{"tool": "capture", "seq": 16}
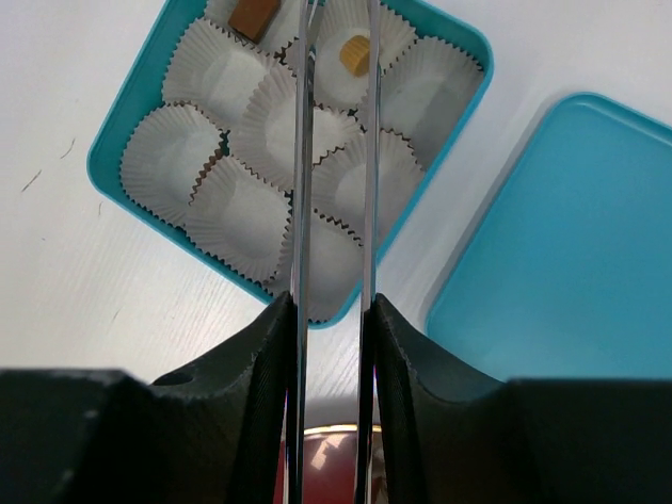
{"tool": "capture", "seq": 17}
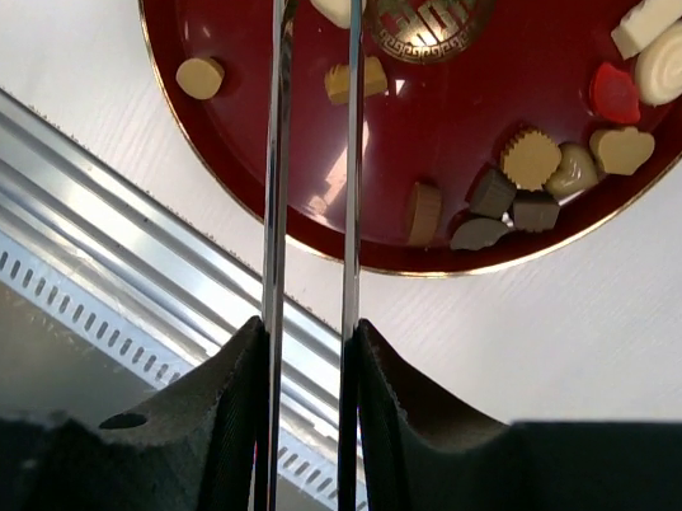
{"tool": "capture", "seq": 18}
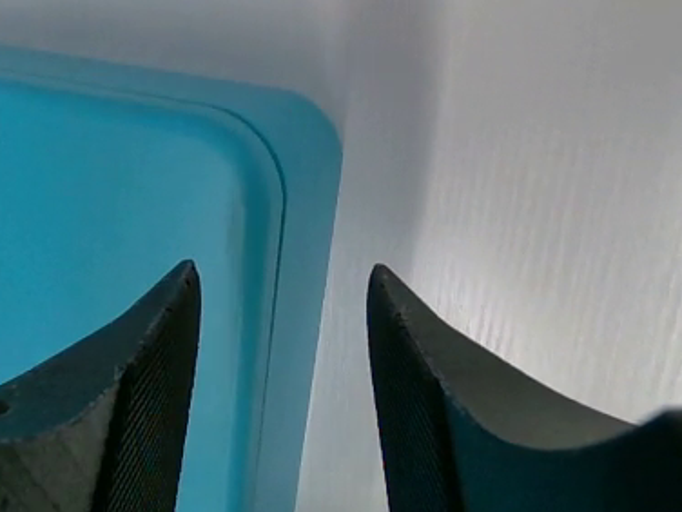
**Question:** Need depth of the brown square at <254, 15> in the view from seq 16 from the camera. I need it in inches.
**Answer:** about 10.8 inches

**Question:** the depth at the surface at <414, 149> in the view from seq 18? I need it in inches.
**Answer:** about 8.4 inches

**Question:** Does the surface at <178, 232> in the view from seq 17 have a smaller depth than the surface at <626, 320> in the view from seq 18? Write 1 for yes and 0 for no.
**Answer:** 0

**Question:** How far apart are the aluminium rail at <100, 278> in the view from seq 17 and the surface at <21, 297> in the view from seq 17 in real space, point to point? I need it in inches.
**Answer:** about 2.8 inches

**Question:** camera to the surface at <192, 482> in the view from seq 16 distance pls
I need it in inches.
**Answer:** about 2.0 inches

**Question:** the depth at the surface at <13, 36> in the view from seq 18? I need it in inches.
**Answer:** about 9.4 inches

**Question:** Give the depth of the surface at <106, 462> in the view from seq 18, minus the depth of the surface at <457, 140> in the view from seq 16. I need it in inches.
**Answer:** -7.7 inches

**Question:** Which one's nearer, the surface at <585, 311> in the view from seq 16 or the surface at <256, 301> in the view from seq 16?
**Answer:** the surface at <585, 311> in the view from seq 16

